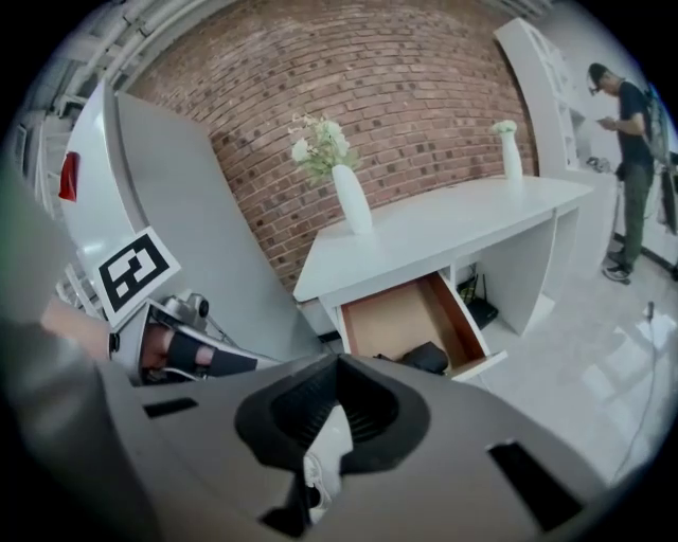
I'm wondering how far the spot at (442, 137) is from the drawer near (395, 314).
95.0 centimetres
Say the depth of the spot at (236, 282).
51.5 centimetres
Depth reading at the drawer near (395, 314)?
45.3 centimetres
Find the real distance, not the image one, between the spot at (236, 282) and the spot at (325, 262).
36.6 centimetres
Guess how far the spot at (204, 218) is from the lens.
43.7 centimetres
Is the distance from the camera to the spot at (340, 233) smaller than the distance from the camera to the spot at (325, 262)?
No
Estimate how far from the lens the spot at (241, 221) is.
65.2 centimetres
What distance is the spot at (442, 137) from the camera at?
61.9 centimetres
